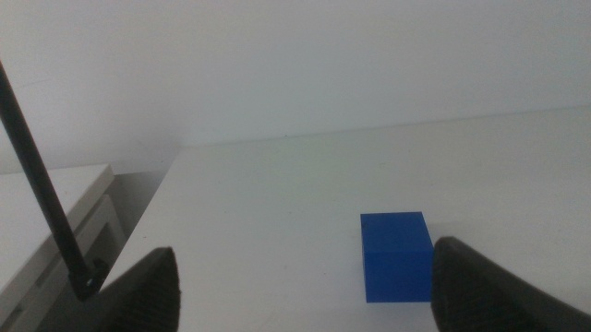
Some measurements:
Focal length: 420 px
What's the camera depth reading for the blue cube at <397, 255>?
A) 43.0 cm B) 21.6 cm C) 30.5 cm
C) 30.5 cm

To get my fingers lined up with the blue cube at <397, 255>, which way and how far do I move sideways?
A) right 7.0 cm B) left 7.0 cm
A) right 7.0 cm

